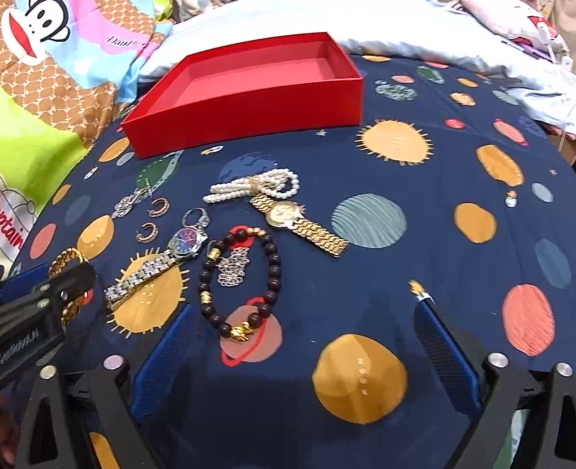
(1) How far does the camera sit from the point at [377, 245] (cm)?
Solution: Roughly 16.3 cm from the viewpoint.
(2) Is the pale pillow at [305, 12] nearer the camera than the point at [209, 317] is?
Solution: nope
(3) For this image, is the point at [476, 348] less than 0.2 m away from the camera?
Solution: yep
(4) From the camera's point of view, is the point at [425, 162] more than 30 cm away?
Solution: nope
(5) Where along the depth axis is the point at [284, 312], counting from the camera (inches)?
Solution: The point at [284, 312] sits about 5.7 in away.
